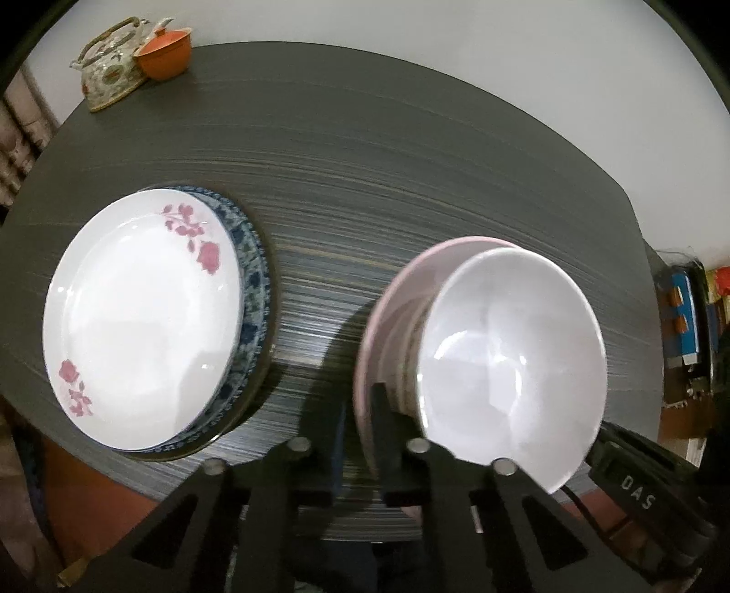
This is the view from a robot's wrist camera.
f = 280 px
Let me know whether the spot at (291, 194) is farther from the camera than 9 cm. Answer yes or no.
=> Yes
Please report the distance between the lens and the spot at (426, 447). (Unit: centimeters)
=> Somewhere near 7.5 cm.
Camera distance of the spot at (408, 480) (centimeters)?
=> Looks like 6.7 cm.
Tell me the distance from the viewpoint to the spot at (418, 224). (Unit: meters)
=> Approximately 0.220 m.
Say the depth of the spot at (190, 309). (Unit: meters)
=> Roughly 0.153 m.
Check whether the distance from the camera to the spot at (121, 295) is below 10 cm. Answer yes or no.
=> No
